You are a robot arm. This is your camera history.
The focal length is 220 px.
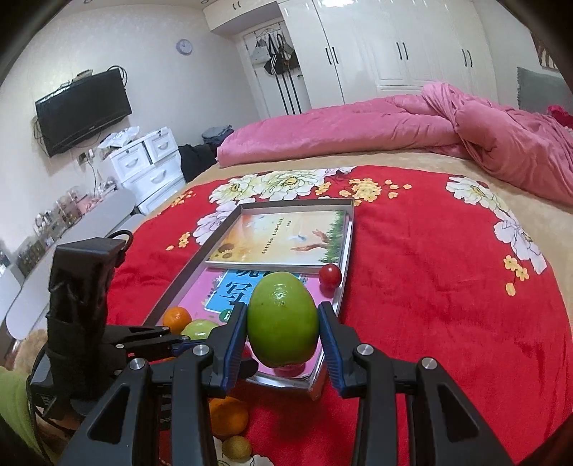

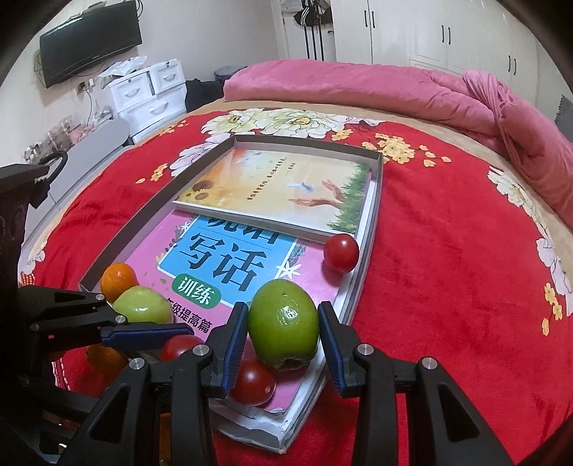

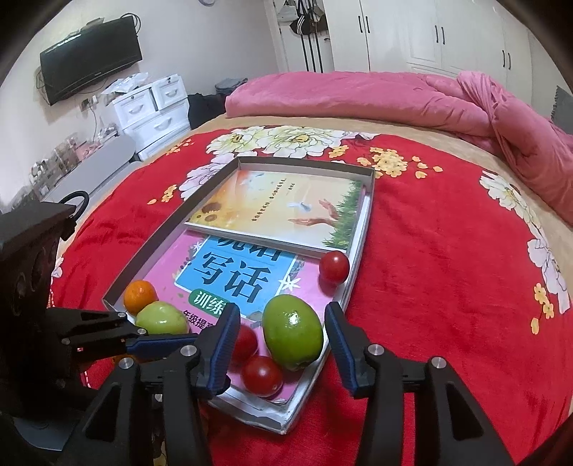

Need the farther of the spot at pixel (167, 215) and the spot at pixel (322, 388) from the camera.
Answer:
the spot at pixel (167, 215)
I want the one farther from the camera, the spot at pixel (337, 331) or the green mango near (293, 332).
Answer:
the green mango near (293, 332)
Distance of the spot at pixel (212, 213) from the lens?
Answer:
10.7 inches
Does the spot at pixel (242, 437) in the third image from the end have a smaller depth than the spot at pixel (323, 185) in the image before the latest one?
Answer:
yes
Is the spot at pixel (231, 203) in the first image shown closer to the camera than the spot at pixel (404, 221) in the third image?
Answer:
no
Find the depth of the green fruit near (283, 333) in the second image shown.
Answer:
4.0 inches
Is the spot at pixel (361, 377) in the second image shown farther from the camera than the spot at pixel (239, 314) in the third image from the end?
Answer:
no
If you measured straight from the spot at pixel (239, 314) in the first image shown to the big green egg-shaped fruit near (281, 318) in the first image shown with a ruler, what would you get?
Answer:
0.8 inches
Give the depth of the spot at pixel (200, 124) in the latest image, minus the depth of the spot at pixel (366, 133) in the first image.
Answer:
30.8 inches
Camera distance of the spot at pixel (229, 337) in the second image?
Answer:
3.3 inches
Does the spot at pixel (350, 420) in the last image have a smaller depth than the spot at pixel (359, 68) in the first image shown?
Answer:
yes
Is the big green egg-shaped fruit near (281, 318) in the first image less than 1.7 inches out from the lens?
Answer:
no
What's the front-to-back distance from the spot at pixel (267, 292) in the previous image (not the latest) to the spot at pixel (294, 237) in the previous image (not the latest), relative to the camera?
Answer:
2.9 inches
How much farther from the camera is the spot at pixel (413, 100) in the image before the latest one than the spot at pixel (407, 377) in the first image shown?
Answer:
13.5 inches
